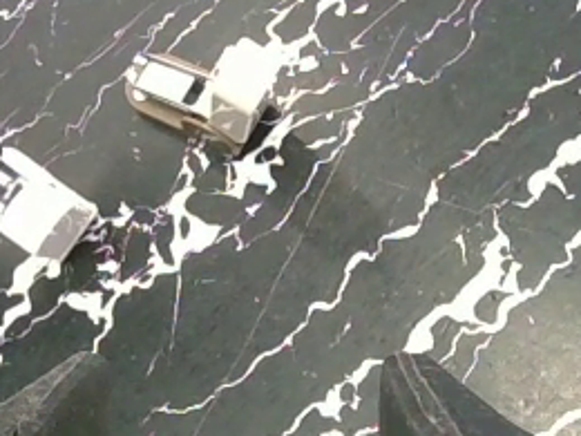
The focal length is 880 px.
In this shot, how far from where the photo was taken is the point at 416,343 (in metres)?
0.308

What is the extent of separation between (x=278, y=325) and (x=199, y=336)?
0.103ft

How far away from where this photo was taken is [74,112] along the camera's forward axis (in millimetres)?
386

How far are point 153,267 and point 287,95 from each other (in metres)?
0.087

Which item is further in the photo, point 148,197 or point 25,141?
point 25,141

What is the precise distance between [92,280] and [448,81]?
0.527 ft

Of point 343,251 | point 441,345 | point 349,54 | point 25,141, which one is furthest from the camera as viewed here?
point 25,141

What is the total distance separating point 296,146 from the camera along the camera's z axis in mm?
348

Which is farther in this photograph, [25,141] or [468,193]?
[25,141]

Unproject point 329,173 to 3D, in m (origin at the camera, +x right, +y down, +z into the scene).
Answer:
(0.015, -0.017, 0.340)

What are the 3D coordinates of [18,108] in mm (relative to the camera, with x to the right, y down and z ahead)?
(-121, -49, 396)

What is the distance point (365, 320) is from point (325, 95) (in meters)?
0.093

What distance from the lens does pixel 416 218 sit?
323 millimetres

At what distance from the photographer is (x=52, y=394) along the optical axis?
11.8cm

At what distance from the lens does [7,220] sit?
0.346 metres

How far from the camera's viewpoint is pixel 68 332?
351mm

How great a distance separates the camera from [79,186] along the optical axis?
1.222 feet

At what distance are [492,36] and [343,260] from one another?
10.3 cm

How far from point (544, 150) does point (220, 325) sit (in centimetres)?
13.5

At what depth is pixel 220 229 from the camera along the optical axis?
34.5 cm

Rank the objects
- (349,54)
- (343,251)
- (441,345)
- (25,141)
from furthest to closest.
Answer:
(25,141)
(349,54)
(343,251)
(441,345)

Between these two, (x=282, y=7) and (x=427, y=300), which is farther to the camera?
(x=282, y=7)

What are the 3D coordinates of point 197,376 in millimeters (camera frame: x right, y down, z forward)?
(-35, 60, 328)
